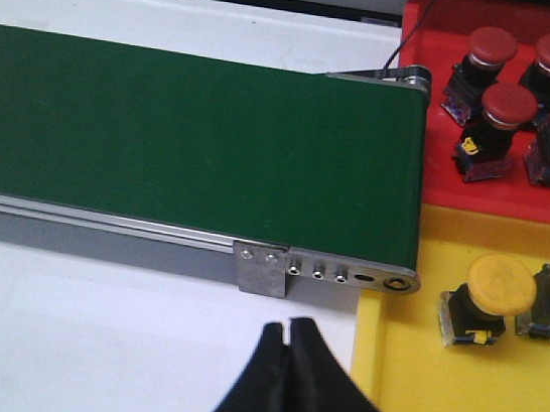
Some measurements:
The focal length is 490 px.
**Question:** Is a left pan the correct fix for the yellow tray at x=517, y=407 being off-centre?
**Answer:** no

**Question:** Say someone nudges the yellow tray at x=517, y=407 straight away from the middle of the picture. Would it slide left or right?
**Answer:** right

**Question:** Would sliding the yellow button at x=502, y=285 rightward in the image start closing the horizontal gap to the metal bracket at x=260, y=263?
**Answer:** no

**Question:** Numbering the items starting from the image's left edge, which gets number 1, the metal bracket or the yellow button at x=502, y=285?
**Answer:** the metal bracket

